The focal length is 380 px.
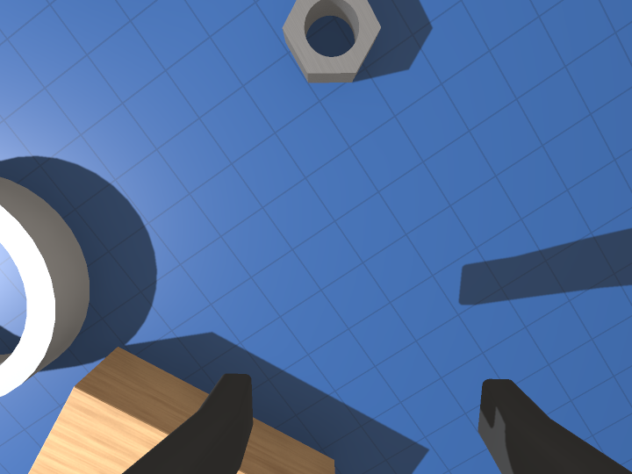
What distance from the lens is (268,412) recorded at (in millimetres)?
190

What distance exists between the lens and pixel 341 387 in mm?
188

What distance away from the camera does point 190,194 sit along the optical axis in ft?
0.560

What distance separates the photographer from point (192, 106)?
164mm

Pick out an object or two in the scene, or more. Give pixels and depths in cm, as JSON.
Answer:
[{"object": "block", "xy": [142, 417], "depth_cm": 15.4}, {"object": "nut", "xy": [321, 64], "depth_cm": 14.5}]

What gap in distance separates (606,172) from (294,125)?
14.0cm

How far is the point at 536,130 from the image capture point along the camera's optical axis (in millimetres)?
166

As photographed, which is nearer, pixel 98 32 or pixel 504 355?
pixel 98 32

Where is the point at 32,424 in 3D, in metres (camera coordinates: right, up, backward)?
(-0.142, -0.094, -0.191)

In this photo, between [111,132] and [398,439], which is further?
[398,439]

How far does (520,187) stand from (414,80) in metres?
0.067

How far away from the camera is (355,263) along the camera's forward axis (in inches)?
6.94

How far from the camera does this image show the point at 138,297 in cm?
17.9

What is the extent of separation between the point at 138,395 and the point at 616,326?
222 millimetres

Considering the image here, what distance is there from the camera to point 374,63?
161 mm

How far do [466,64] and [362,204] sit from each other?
73 millimetres

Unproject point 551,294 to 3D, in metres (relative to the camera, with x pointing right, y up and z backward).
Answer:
(0.111, -0.027, -0.179)
